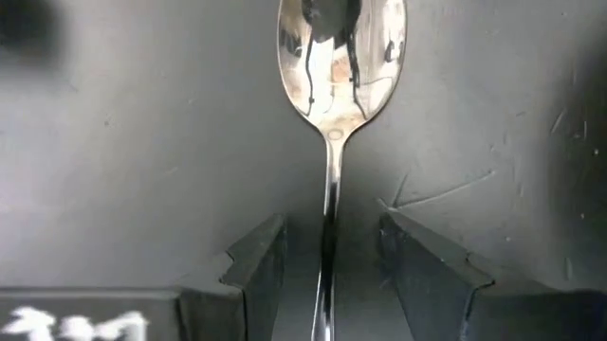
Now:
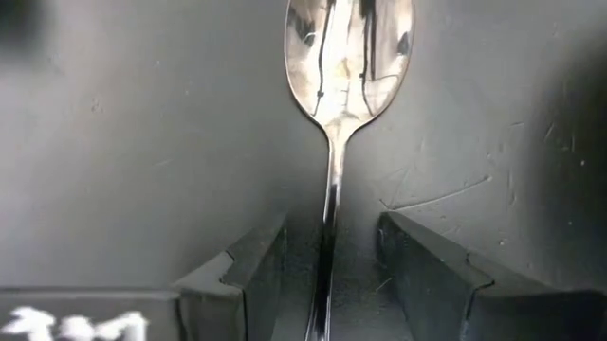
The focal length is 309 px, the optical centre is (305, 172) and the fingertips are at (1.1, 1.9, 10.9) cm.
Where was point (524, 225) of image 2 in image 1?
[532, 219]
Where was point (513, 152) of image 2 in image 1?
[518, 143]
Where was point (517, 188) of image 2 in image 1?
[524, 181]
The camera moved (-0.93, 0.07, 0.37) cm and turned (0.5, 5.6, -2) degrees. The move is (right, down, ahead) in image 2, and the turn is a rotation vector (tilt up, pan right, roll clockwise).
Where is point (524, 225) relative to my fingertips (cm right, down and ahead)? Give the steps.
Same point in image 1: (532, 219)
Lens distortion: small
With the camera's turn undone = (532, 219) rotated by (-0.5, -5.6, 2) degrees = (487, 226)
Shift in x = 487 - 524 = -37 px
Pixels from centre = 487 - 305 = 182 px
Depth = (focal length · move right - pixels from centre · move ahead) / shift = (309 · (-0.93) - 182 · 0.37) / (-37) = (-287.37 - 67.34) / (-37) = -354.71 / (-37) = 9.6 cm
Right of the camera = (x - centre x) · depth / focal length = (524 - 305) · 9.6 / 309 = 6.8 cm
Down from the camera = (y - centre y) · depth / focal length = (225 - 172) · 9.6 / 309 = 1.6 cm
From the fingertips = (right, down, depth) - fingertips = (6.8, 1.6, 9.6) - (1.1, 1.9, 10.9) = (5.7, -0.3, -1.3) cm
Between the fingers? no
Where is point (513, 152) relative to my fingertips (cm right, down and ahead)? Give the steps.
Same point in image 1: (518, 143)
Lens distortion: small
With the camera's turn undone = (518, 143) rotated by (-0.5, -5.6, 2) degrees = (477, 154)
Shift in x = 477 - 513 = -36 px
Pixels from centre = 477 - 305 = 172 px
Depth = (focal length · move right - pixels from centre · move ahead) / shift = (309 · (-0.93) - 172 · 0.37) / (-36) = (-287.37 - 63.64) / (-36) = -351.01 / (-36) = 9.8 cm
Right of the camera = (x - centre x) · depth / focal length = (513 - 305) · 9.8 / 309 = 6.6 cm
Down from the camera = (y - centre y) · depth / focal length = (152 - 172) · 9.8 / 309 = -0.6 cm
From the fingertips = (right, down, depth) - fingertips = (6.6, -0.6, 9.8) - (1.1, 1.9, 10.9) = (5.5, -2.5, -1.1) cm
Between the fingers? no
